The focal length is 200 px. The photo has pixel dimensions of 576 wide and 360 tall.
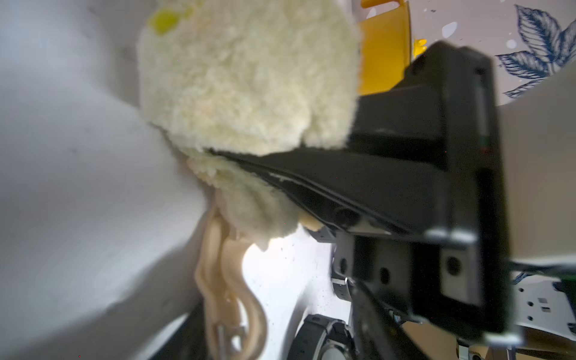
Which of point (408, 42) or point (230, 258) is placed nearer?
point (230, 258)

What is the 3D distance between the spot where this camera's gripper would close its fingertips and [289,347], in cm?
10.4

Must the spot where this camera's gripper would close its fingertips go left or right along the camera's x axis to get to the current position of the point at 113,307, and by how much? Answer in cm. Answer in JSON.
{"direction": "left", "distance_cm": 5.4}

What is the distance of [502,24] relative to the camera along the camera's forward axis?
0.48 m

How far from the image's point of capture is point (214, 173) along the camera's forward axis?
0.278ft

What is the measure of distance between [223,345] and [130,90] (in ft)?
0.31

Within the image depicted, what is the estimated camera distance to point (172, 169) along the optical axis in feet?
0.27

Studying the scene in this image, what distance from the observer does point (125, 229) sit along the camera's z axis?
0.216 feet

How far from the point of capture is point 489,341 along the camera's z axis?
0.06m

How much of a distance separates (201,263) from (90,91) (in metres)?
0.07

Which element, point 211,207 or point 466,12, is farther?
point 466,12

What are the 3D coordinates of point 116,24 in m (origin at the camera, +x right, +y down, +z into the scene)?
(-0.052, -0.044, 0.062)

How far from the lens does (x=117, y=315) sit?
64 mm

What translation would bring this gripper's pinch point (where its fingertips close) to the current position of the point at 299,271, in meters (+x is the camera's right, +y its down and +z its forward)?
(0.012, 0.032, 0.090)

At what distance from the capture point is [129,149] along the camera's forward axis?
0.216 ft

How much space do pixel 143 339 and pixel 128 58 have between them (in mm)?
88

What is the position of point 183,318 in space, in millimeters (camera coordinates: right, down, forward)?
(-43, 55, 83)

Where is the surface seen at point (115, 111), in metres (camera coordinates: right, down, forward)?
(-0.052, -0.018, 0.062)

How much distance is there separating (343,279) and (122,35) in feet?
0.96

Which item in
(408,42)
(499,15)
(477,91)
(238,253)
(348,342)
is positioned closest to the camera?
(477,91)

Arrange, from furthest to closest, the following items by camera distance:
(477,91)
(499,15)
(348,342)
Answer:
(499,15)
(348,342)
(477,91)

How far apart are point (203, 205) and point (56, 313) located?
5.1cm

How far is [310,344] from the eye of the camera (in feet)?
0.52

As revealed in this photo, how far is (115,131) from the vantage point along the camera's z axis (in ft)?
0.20

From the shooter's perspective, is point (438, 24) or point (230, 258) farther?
point (438, 24)

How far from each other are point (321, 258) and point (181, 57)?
23.2 centimetres

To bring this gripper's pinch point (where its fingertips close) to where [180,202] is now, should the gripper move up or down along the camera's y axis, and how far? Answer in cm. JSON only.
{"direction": "up", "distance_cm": 4.0}
